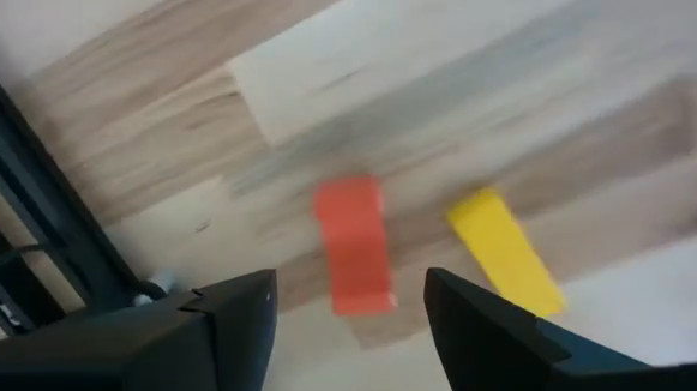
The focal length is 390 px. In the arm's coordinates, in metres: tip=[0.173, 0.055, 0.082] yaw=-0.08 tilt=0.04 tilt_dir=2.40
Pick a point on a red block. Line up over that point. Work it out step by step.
Red block: at (349, 198)
Spot straight below the gripper: (343, 204)
Error right in the image ≈ 0.003 m
Error up in the image ≈ 0.003 m
Image right, in the arm's axes = (cos(yaw), sin(yaw)) = (cos(-0.08), sin(-0.08)) = (0.997, -0.080)
Image up, in the arm's axes = (-sin(yaw), cos(yaw)) = (0.080, 0.997)
Move = error right × image right + error up × image up = 0.003 × (0.997, -0.080) + 0.003 × (0.080, 0.997) = (0.003, 0.003) m
Goal = tip + move = (0.173, 0.055) + (0.003, 0.003) = (0.176, 0.058) m
Length of the move = √(0.003² + 0.003²) = 0.004 m
Lined up to begin with (within 0.02 m)? 0.004 < 0.02, so yes
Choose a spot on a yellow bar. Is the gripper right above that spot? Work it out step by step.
Yellow bar: at (482, 220)
Spot straight below the gripper: (343, 204)
Error right in the image ≈ 0.067 m
Error up in the image ≈ -0.007 m
Image right, in the arm's axes = (cos(yaw), sin(yaw)) = (cos(-0.08), sin(-0.08)) = (0.997, -0.080)
Image up, in the arm's axes = (-sin(yaw), cos(yaw)) = (0.080, 0.997)
Move = error right × image right + error up × image up = 0.067 × (0.997, -0.080) + (-0.007) × (0.080, 0.997) = (0.066, -0.012) m
Goal = tip + move = (0.173, 0.055) + (0.066, -0.012) = (0.239, 0.043) m
Length of the move = √(0.066² + (-0.012)²) = 0.067 m
Lined up (within 0.02 m)? 0.067 ≥ 0.02, so no
